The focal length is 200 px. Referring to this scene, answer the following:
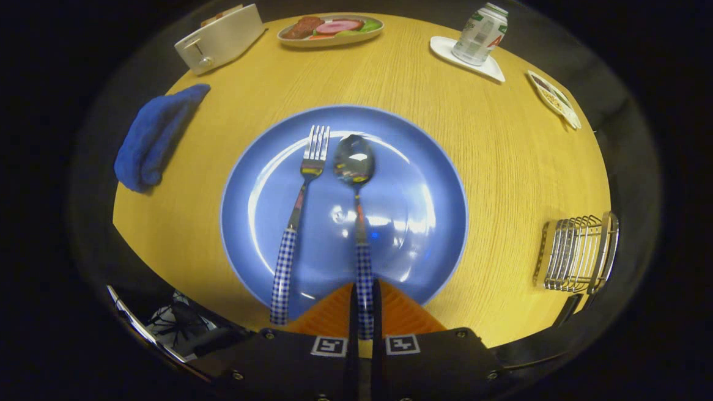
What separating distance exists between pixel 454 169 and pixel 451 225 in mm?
53

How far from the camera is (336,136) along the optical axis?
179 mm

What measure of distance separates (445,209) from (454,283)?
8.5 cm

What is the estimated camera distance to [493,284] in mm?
158

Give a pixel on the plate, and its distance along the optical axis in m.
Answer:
(430, 180), 0.168 m

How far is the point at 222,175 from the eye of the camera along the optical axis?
18.5cm

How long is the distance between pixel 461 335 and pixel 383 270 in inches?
4.01

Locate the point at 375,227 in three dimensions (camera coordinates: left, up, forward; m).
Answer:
(-0.015, -0.026, 0.165)

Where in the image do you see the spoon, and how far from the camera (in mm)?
(355,162), 164 mm

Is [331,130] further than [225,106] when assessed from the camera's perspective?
No

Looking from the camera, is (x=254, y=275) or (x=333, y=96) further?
(x=333, y=96)

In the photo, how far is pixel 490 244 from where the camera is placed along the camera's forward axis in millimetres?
167

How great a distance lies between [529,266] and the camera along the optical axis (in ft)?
0.52

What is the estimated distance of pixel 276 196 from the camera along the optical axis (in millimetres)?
170

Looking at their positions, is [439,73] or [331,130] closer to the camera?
[331,130]

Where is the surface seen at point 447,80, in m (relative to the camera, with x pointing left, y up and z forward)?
(-0.123, 0.195, 0.211)

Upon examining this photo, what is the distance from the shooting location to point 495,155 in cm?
18.7

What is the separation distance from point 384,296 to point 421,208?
0.09 metres

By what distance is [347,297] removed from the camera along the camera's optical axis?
0.12m
